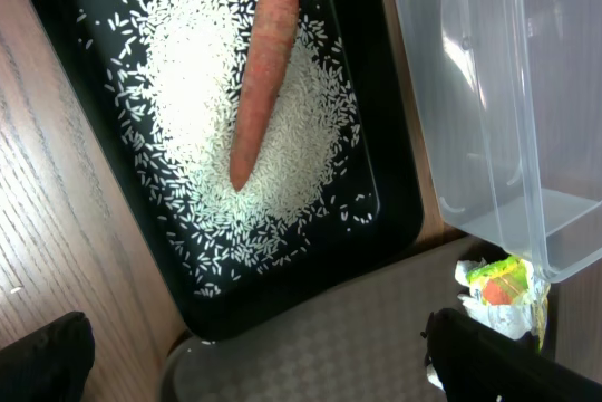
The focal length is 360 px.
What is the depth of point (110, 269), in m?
0.251
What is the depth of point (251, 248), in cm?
27.5
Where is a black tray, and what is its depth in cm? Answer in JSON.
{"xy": [348, 252], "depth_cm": 29.3}
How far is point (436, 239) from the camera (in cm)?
33.3
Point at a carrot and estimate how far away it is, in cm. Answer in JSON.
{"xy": [273, 32], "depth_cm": 21.5}
